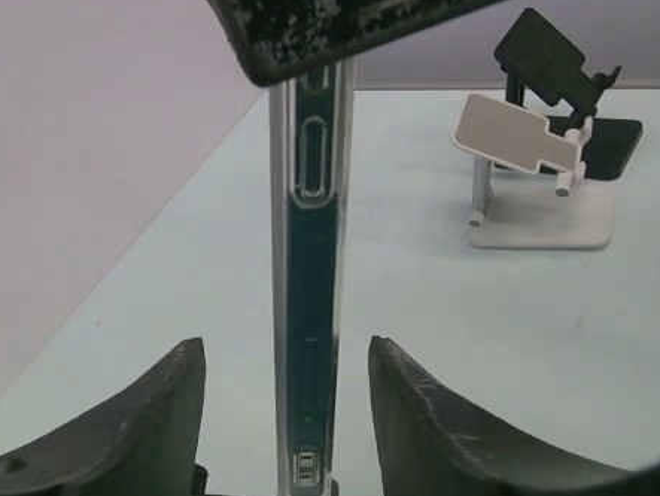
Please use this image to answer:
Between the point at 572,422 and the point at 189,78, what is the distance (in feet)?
2.020

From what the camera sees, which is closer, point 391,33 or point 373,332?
point 391,33

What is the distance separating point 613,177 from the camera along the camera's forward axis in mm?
505

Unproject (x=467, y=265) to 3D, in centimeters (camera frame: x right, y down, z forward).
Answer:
(11.7, 1.6, 50.5)

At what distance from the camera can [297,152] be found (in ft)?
0.263

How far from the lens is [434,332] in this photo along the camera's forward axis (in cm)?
47.1

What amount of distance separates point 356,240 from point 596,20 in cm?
34.1

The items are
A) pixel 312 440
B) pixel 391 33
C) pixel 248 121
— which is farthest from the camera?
pixel 248 121

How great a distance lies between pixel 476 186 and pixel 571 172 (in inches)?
3.25

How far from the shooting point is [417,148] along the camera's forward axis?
642 mm

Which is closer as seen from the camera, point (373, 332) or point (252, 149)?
point (373, 332)

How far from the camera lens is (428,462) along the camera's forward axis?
8.6 cm

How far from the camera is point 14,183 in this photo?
61.1cm

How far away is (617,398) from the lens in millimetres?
381

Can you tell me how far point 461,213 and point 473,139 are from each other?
0.406ft

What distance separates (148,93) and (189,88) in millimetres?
65

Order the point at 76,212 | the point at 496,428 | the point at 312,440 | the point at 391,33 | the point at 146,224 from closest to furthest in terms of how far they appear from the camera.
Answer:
1. the point at 391,33
2. the point at 496,428
3. the point at 312,440
4. the point at 76,212
5. the point at 146,224

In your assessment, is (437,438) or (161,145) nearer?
(437,438)

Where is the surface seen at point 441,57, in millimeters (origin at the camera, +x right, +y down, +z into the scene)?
(142, -242, 759)

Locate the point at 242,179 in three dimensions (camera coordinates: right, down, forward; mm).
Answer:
(-112, -87, 740)

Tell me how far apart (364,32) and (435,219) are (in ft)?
1.644

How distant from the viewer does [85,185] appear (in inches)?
26.60

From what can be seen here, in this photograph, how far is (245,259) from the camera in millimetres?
629
